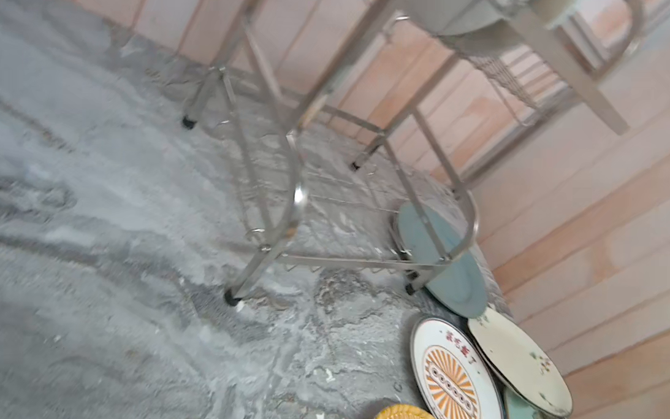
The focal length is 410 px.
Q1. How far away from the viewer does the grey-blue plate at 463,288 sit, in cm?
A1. 71.8 cm

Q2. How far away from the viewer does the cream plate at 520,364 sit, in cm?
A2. 67.4 cm

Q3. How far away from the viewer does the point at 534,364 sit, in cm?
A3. 68.7 cm

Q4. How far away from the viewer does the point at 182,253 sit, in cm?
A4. 39.9 cm

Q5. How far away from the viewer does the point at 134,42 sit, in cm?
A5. 54.1 cm

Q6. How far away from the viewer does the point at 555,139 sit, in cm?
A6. 91.2 cm

